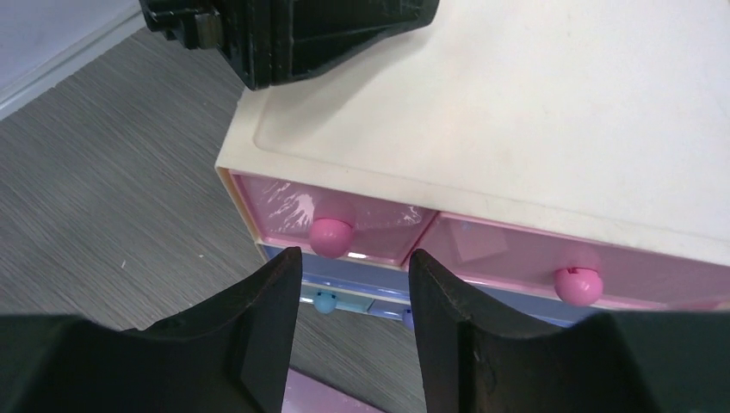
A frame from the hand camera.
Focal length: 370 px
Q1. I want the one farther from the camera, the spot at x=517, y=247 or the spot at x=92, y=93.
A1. the spot at x=92, y=93

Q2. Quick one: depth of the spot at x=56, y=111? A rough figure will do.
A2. 16 inches

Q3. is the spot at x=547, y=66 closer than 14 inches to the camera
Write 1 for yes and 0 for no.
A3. 1

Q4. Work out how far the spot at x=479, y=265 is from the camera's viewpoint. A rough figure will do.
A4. 6 inches

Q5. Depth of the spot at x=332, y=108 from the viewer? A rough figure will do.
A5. 6 inches

